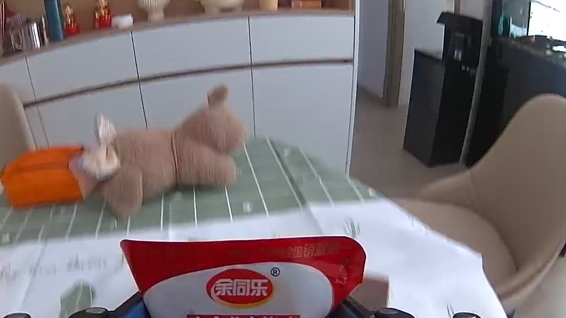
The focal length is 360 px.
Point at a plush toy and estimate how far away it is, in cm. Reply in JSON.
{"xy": [158, 161], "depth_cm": 49.2}
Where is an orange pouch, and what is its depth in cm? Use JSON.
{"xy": [38, 178], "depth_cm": 50.7}
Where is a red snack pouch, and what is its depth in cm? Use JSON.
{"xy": [237, 312], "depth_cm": 10.9}
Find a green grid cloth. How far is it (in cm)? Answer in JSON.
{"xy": [277, 178], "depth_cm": 56.0}
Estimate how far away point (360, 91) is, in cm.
315.3
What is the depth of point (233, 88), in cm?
128.0
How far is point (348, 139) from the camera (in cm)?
146.9
